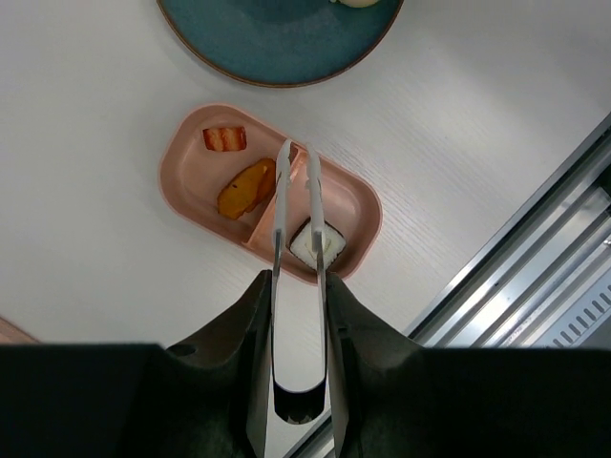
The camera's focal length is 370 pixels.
### depth of the point at pixel (246, 188)
In millimeters, please. Answer in a sentence.
In camera coordinates, the point at pixel (246, 188) has a depth of 330 mm.

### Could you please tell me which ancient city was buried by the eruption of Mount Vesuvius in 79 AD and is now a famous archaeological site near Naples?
Pompeii

### Does the box at pixel (174, 172) or the point at (329, 280) sit farther from the camera? Answer in a sentence.
As for the box at pixel (174, 172) and the point at (329, 280), the farther away is the box at pixel (174, 172).

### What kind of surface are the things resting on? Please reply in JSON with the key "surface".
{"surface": "a plain, light grey or white flat surface"}

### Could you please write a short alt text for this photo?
A gripper reaches over a pink divided container holding a few small food-like items, with part of a teal plate nearby.

### Does the camera see the point at (314, 38) at a greater distance than the point at (426, 275)?
no

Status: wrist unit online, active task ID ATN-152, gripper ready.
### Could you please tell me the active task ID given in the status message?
The active task ID is ATN-152.

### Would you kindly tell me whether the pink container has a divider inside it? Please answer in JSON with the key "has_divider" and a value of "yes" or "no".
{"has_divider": "yes"}

### What's the z-distance of the point at pixel (333, 244) from the camera, in millimeters? Answer in a sentence.
The distance between the camera and the point at pixel (333, 244) comes out to 333 mm.

